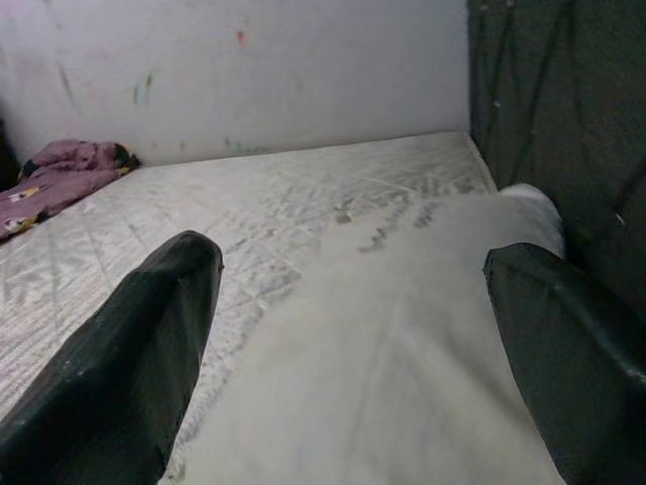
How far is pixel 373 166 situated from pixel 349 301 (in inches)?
33.93

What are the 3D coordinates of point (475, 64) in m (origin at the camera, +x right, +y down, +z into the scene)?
(0.402, -0.462, 1.088)

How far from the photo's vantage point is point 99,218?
3.887 feet

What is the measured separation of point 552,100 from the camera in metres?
0.514

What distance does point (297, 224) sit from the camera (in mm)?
913

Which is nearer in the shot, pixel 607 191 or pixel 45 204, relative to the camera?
pixel 607 191

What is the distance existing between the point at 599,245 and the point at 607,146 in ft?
0.317

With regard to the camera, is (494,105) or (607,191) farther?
(494,105)

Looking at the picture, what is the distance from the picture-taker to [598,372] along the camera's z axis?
65mm

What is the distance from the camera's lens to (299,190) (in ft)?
3.612

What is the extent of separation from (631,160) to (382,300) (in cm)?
23.4

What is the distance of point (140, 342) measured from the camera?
62mm

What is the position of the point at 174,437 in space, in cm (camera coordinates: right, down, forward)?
(-2.8, 3.7, 7.6)

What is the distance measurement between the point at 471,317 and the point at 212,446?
207mm

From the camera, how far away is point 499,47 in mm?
795

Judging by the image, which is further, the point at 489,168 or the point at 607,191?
the point at 489,168

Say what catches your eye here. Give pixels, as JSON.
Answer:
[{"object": "pink cloth", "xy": [67, 171]}]

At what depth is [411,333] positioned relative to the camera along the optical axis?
30.0 centimetres
